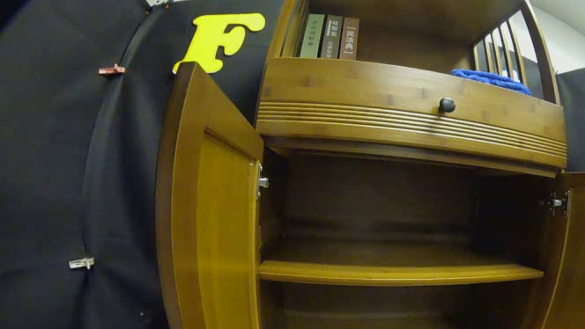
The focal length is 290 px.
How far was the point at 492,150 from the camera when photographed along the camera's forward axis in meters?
0.350

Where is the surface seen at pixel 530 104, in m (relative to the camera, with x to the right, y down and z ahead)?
(0.393, -0.143, 0.349)

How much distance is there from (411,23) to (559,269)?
80.1 centimetres

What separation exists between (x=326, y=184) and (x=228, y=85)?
45.6cm

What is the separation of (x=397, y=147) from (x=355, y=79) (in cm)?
12.8

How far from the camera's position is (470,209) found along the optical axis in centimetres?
63.1

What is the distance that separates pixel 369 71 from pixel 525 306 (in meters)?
0.583

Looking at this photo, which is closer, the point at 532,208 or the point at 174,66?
the point at 532,208

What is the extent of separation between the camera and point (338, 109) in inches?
15.14

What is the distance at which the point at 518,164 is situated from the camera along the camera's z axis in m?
0.351

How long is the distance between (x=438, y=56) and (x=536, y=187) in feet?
1.740

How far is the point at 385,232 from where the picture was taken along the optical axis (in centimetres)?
65.9

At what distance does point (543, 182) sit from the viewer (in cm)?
38.4

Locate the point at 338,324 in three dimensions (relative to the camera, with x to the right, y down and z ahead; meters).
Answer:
(0.104, 0.477, 0.627)

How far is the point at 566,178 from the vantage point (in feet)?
1.043

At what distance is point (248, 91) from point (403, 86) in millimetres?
538

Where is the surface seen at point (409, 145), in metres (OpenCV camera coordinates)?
(0.160, -0.034, 0.368)

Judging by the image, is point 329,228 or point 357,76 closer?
point 357,76

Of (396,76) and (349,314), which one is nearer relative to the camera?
(396,76)

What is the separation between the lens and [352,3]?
653 millimetres

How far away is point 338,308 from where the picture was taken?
0.652 meters
